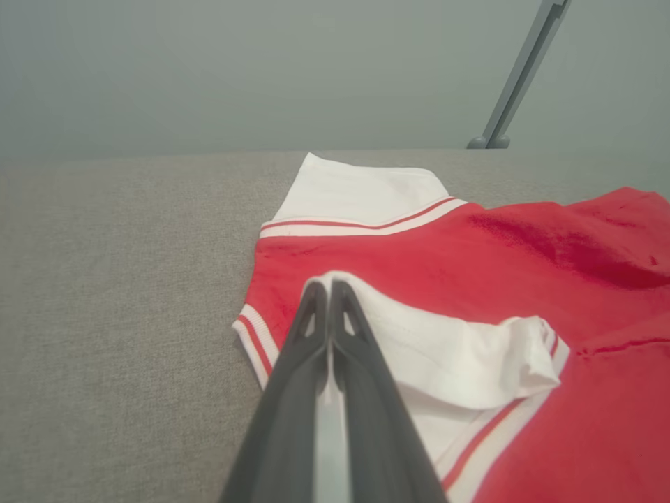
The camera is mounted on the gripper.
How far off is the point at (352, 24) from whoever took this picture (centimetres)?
around 51.9 centimetres

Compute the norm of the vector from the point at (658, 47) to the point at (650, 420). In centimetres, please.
around 92.6 centimetres

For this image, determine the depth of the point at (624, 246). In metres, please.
around 0.246 metres

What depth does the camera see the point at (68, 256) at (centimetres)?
around 19.5 centimetres

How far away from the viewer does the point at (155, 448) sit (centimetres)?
around 13.0 centimetres

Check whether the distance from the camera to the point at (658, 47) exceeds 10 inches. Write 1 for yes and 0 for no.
1

